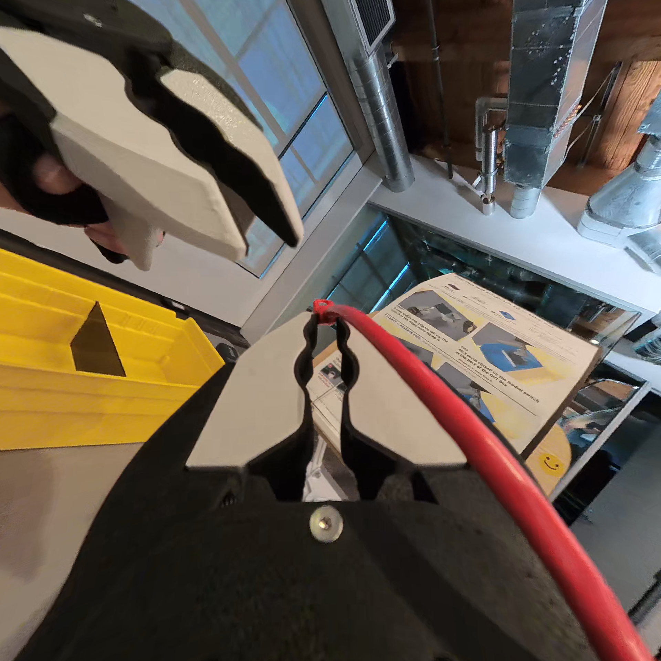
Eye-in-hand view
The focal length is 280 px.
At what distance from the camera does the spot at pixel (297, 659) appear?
~3.7 centimeters

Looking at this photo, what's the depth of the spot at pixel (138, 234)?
~10.0 centimeters

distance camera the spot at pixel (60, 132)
~7.2 centimeters

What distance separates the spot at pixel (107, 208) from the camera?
~10.5 centimeters

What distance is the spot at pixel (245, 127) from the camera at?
~11.6 centimeters

